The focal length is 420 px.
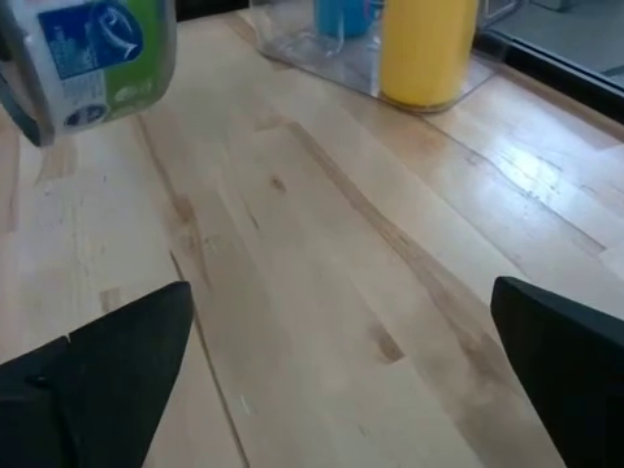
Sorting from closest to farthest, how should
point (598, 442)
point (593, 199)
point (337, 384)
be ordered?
point (598, 442)
point (337, 384)
point (593, 199)

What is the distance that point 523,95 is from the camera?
0.381m

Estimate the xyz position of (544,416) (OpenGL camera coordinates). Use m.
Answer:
(0.049, -0.039, -0.089)

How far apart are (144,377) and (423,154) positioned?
0.283 meters

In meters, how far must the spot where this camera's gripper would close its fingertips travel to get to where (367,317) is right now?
0.119

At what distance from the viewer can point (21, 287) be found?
247mm

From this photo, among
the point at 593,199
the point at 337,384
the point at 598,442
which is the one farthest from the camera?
the point at 593,199

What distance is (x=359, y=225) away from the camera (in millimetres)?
272

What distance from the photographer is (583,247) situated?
0.826ft

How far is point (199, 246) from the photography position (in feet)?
0.871

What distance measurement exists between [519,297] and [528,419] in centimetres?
12.0

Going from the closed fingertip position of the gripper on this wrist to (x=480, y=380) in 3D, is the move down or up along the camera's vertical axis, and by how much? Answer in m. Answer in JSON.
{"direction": "down", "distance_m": 0.050}

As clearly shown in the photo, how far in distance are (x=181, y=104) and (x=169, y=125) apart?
0.035 m

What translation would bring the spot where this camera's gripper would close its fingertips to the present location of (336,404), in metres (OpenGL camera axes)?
(0.000, -0.059, -0.083)

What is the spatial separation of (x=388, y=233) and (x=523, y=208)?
93mm

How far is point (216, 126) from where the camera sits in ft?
1.192

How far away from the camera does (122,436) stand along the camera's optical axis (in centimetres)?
7.5

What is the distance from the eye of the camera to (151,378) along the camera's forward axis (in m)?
0.085

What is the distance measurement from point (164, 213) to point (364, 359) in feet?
0.546

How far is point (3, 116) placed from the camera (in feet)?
1.282

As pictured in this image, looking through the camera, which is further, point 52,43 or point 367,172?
point 367,172

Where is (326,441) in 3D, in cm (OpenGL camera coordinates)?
(0.6, -8.8, -18.1)

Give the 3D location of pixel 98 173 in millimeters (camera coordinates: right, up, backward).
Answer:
(-163, 46, -323)

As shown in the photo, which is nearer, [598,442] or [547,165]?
[598,442]

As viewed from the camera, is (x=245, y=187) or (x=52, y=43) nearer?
(x=52, y=43)

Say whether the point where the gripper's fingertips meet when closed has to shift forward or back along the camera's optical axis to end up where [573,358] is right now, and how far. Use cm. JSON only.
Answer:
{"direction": "back", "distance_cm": 3.0}

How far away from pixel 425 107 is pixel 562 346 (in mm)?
313
